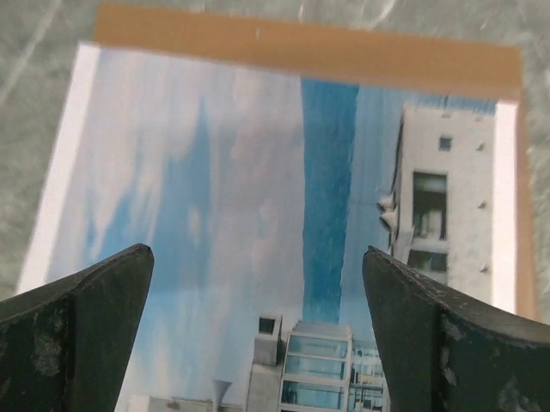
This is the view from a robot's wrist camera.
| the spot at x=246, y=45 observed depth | 10 in |
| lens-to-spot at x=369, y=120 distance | 10 in |
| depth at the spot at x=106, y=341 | 4 in |
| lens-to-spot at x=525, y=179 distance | 10 in |
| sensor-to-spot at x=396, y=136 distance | 10 in |
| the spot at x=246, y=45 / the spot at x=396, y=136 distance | 5 in |
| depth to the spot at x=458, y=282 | 9 in |
